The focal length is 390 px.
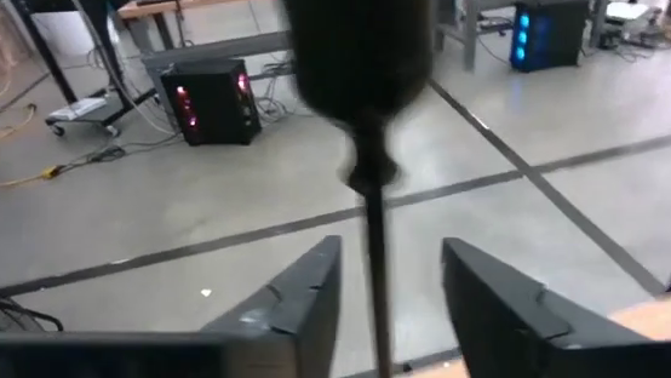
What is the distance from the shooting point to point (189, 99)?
8.254ft

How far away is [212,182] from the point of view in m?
2.30

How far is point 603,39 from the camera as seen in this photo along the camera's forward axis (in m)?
3.14

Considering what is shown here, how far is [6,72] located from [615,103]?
6004 mm

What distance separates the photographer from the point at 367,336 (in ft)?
4.40

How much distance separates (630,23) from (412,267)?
122.21 inches

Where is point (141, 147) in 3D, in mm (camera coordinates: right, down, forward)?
(-1335, -287, 2772)

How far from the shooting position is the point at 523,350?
0.06 metres

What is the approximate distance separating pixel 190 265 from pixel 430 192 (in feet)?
3.88

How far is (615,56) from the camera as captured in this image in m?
3.00

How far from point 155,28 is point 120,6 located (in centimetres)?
33.0

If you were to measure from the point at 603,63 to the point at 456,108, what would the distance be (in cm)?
134.6

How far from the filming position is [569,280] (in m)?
1.40

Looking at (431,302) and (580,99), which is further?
(580,99)

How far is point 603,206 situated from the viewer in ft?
5.53

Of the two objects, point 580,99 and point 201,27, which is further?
point 201,27

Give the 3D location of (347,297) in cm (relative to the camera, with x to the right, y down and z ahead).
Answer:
(4.5, 41.1, 148.4)

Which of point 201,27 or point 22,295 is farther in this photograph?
point 201,27

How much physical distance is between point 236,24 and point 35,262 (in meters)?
2.08

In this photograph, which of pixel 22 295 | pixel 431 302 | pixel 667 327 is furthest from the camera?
pixel 22 295

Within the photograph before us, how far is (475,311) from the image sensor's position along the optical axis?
0.08m

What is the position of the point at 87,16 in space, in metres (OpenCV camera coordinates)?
(-1.559, -1.089, 2.554)

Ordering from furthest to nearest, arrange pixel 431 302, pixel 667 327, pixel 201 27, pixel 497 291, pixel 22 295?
1. pixel 201 27
2. pixel 22 295
3. pixel 431 302
4. pixel 667 327
5. pixel 497 291
